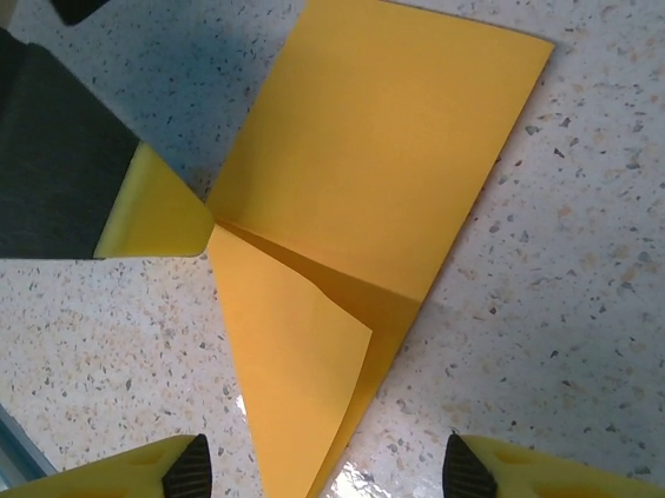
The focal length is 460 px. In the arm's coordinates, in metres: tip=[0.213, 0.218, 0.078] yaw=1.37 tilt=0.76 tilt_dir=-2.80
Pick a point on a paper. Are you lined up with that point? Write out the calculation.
Paper: at (367, 177)
Where the gripper would land if it went straight down: (420, 421)
Error right in the picture ~ -0.014 m
Error up in the picture ~ 0.089 m
Picture right, in the arm's axes = (cos(yaw), sin(yaw)) = (cos(1.37), sin(1.37)) = (0.199, 0.980)
Picture up, in the arm's axes = (-sin(yaw), cos(yaw)) = (-0.980, 0.199)
Move = error right * picture right + error up * picture up = -0.014 * (0.199, 0.980) + 0.089 * (-0.980, 0.199) = (-0.090, 0.004) m
Goal = tip + move = (0.213, 0.218) + (-0.090, 0.004) = (0.123, 0.222) m
Length of the move = sqrt((-0.090)**2 + 0.004**2) = 0.090 m
Lined up (within 0.02 m)? 0.090 >= 0.02, so no
